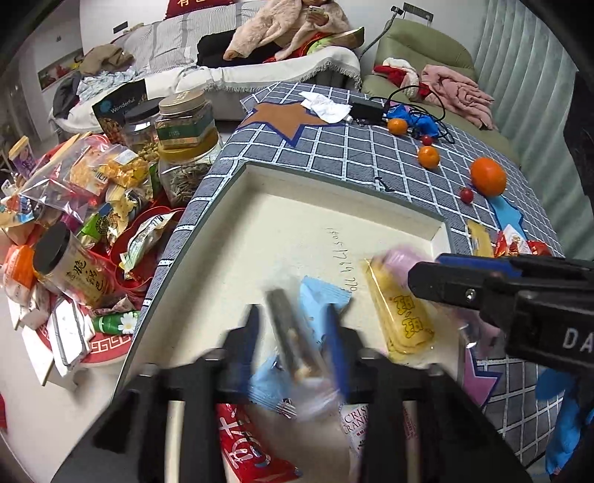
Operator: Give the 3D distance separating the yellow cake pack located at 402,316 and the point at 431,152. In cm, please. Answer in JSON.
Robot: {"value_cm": 26.6}
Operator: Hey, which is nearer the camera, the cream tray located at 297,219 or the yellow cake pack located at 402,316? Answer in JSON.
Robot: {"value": "yellow cake pack"}
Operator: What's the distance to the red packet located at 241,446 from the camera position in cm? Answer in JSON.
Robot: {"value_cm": 8.7}
